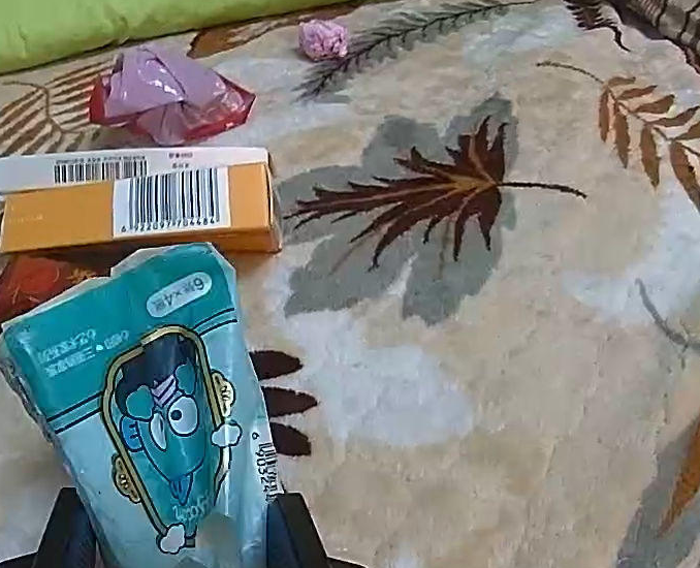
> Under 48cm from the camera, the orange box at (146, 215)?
yes
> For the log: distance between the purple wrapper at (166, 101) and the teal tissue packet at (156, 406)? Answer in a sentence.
The distance separating the purple wrapper at (166, 101) and the teal tissue packet at (156, 406) is roughly 21.4cm.
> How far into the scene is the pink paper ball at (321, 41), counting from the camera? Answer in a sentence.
The photo places the pink paper ball at (321, 41) at a depth of 38.7cm.
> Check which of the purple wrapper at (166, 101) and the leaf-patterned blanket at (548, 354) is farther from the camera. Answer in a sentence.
Measured from the camera, the farther of the purple wrapper at (166, 101) and the leaf-patterned blanket at (548, 354) is the purple wrapper.
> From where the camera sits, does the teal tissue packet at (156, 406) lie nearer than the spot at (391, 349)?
yes
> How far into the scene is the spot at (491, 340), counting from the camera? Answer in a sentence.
The distance from the camera to the spot at (491, 340) is 21.5cm.
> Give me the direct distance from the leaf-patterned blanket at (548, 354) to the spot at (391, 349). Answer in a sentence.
The spot at (391, 349) lies at a distance from the leaf-patterned blanket at (548, 354) of about 5.5cm.
